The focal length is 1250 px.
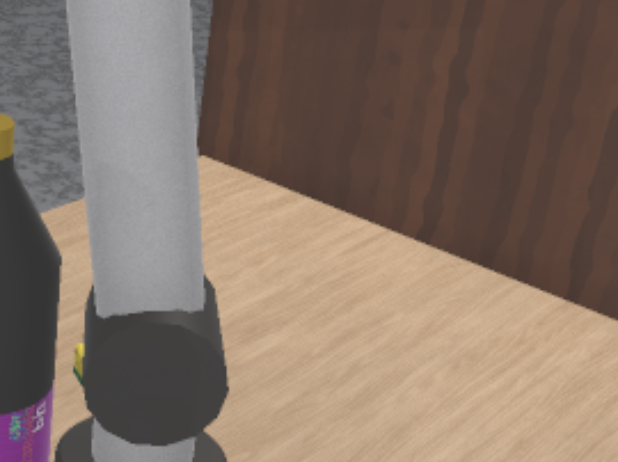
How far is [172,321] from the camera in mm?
768

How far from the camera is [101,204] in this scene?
75.2 cm

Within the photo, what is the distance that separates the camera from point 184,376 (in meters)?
0.78

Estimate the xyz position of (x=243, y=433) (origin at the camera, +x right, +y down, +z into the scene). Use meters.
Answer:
(-0.050, 0.158, 0.970)

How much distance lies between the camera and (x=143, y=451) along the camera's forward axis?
32.31 inches

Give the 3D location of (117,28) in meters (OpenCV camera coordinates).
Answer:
(-0.106, -0.113, 0.697)

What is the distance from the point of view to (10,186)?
2.124 feet

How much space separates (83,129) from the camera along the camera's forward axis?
74.1cm

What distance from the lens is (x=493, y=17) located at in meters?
1.24

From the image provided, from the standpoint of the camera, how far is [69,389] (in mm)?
987

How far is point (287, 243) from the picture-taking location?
130.1cm
